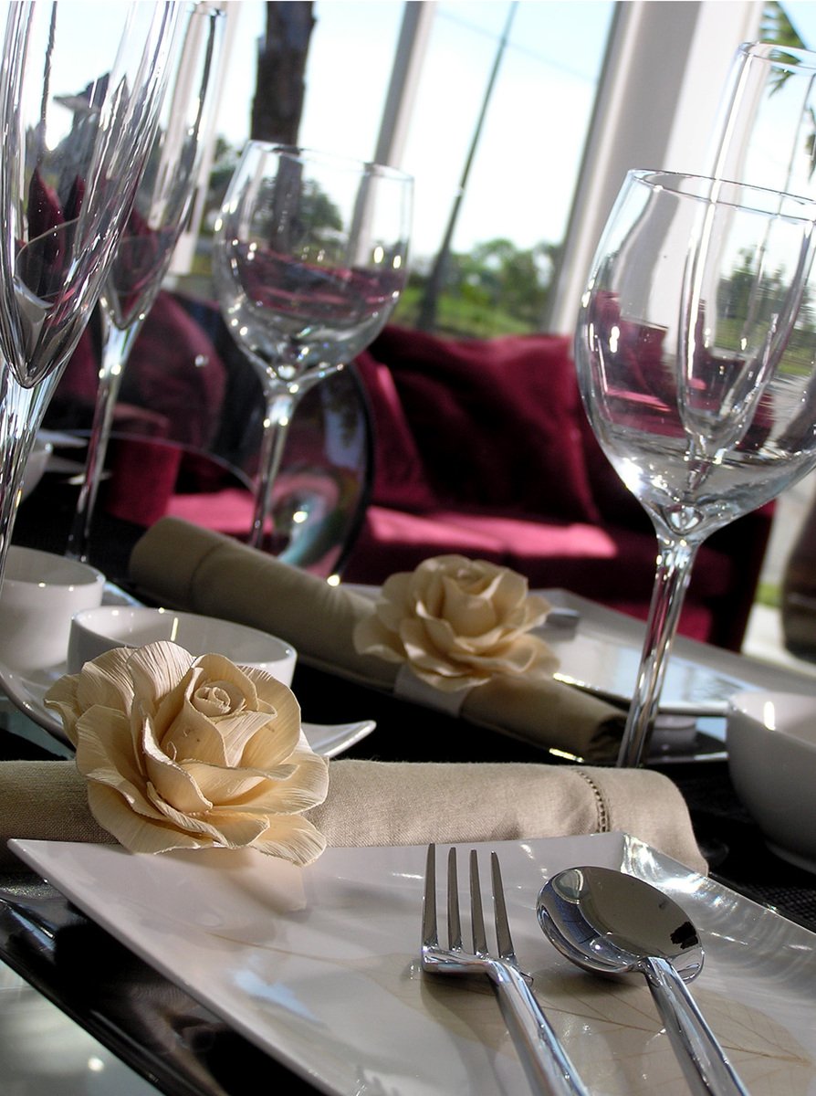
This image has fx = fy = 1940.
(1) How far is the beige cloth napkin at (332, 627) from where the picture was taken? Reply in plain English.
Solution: By my estimate, the beige cloth napkin at (332, 627) is 89.3cm from the camera.
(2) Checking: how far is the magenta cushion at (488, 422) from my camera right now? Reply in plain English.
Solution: The distance between the lens and the magenta cushion at (488, 422) is 298.8cm.
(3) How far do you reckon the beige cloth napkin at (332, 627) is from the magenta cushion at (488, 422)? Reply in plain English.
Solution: The distance separating the beige cloth napkin at (332, 627) and the magenta cushion at (488, 422) is roughly 211.4cm.
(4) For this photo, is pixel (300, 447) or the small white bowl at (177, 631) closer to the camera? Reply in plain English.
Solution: Pixel (300, 447) and the small white bowl at (177, 631) differ in depth, and the closer of them is the small white bowl at (177, 631).
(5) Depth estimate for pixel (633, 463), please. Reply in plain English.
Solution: The range from the camera to pixel (633, 463) is 78.4cm.
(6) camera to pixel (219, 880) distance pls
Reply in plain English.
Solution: The depth of pixel (219, 880) is 63.4cm.
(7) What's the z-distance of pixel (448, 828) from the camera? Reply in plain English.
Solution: Relative to the camera, pixel (448, 828) sits at a depth of 70.1cm.
